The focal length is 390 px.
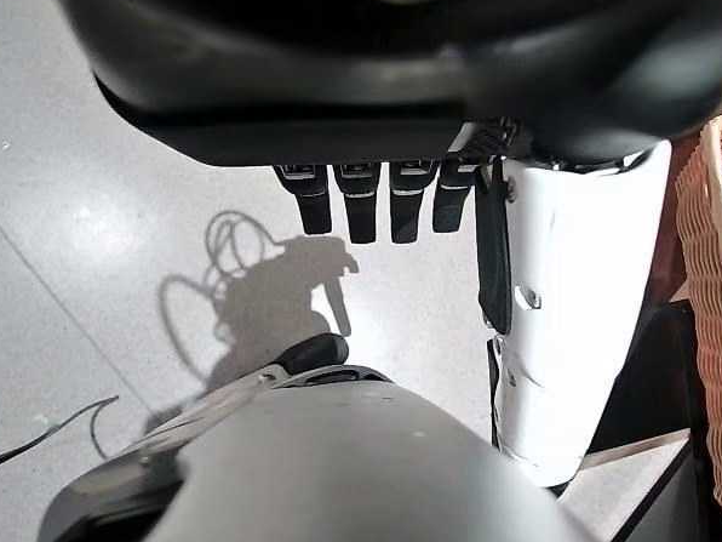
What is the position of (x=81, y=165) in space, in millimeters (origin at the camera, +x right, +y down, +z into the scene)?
(-366, -139, 533)

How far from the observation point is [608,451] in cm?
48.3

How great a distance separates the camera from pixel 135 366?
53.2cm

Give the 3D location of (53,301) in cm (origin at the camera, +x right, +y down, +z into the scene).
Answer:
(-39.6, 3.9, 52.8)

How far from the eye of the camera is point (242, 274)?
1.774 ft

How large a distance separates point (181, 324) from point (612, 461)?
58.8cm

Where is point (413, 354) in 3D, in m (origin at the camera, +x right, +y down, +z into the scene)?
(0.074, 0.116, 0.544)

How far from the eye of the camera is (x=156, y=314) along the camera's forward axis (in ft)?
1.752

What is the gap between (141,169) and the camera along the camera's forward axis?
1.762 feet

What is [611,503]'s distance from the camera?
1.635 ft

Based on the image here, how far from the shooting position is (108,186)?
53.5cm

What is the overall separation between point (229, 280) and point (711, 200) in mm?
511

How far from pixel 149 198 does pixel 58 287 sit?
0.162m

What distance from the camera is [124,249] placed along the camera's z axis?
534mm

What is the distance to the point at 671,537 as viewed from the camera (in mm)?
480

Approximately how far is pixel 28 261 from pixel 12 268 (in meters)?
0.021

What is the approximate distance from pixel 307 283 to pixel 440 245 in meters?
0.192

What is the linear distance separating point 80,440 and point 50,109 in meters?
0.433
